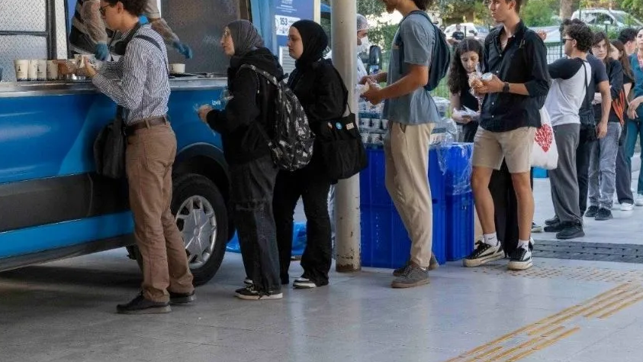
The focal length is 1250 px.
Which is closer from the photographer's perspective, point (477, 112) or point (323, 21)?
point (477, 112)

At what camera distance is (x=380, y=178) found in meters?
8.74

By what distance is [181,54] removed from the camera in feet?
27.5

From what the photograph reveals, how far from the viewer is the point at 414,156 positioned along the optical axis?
812cm

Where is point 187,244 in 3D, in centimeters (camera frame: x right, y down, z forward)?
(-86, 40, 809)

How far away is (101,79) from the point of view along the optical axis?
280 inches

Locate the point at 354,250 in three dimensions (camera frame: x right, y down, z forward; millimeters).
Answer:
(231, 485, 8811)

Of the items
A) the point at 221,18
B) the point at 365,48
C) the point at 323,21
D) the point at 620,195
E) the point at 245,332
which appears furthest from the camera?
the point at 323,21

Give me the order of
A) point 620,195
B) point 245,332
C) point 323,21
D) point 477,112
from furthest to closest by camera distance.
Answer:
point 323,21, point 620,195, point 477,112, point 245,332

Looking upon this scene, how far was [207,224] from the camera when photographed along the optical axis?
8237mm

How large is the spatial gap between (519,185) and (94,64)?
3.11 metres

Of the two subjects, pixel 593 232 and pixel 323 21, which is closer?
pixel 593 232

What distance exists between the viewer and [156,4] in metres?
8.19

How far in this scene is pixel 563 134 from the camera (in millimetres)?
10170

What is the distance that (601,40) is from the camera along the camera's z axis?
37.5ft

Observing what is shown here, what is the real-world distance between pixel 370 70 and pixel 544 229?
4064mm

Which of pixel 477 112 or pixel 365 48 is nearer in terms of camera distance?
pixel 477 112

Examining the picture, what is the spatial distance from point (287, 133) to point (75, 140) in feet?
4.09

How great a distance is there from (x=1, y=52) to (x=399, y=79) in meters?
2.48

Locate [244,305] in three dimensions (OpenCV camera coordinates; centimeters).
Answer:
(-47, 75, 765)

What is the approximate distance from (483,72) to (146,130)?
3.16m

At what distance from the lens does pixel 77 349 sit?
21.4 ft

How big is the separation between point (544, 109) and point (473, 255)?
1449 millimetres
